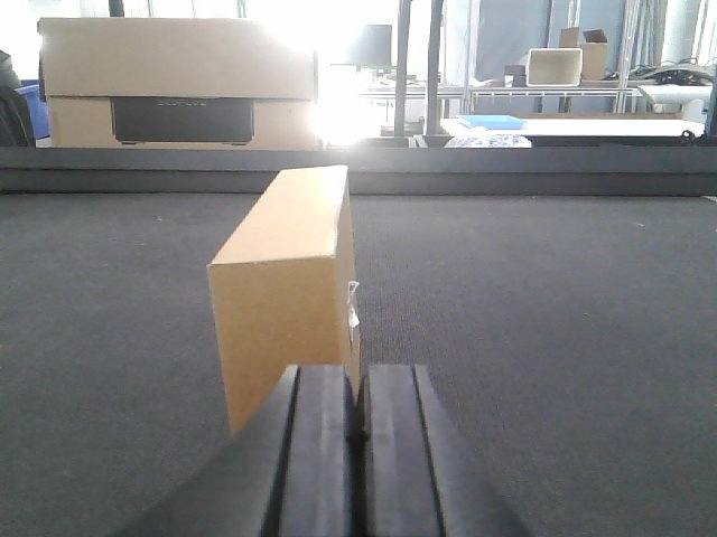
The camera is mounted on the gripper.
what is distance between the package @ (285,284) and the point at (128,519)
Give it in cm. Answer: My estimate is 17.1 centimetres.
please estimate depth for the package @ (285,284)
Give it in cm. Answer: The package @ (285,284) sits about 23.8 centimetres away.
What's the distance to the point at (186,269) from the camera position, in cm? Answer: 63.9 centimetres, roughly.
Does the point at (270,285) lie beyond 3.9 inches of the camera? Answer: yep
